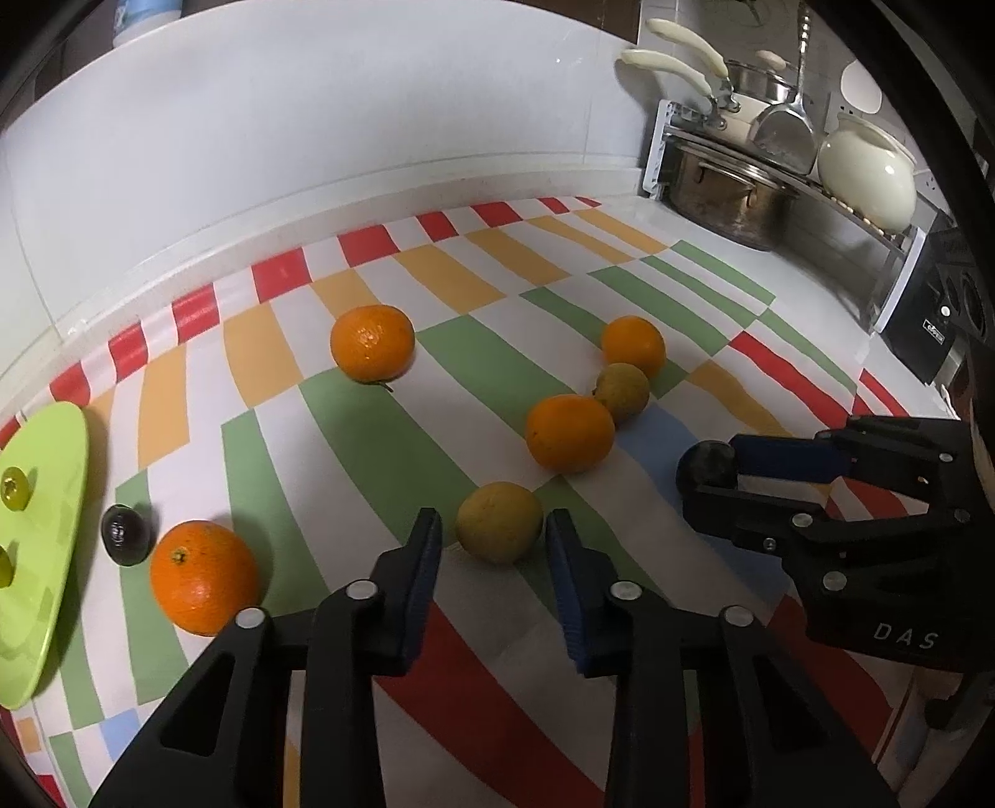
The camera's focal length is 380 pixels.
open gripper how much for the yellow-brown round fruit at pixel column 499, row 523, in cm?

2.6

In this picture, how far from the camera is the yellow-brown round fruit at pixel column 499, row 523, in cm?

11.7

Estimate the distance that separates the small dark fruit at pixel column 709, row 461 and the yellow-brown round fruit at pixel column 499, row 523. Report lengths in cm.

8.6

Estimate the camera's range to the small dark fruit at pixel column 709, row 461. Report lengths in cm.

13.3

